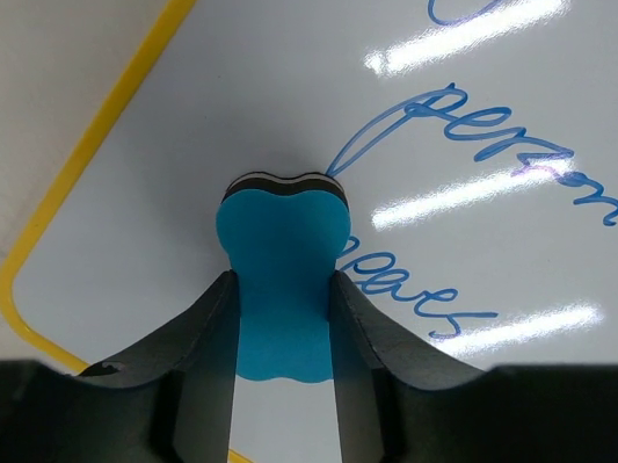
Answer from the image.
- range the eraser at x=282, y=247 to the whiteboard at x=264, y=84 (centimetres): 5.0
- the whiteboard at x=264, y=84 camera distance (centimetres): 13.7
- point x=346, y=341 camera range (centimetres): 10.0
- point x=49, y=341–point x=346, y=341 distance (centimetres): 14.1
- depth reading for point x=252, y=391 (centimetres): 19.0
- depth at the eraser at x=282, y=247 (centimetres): 13.7
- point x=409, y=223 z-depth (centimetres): 15.6
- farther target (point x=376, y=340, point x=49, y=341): point x=49, y=341
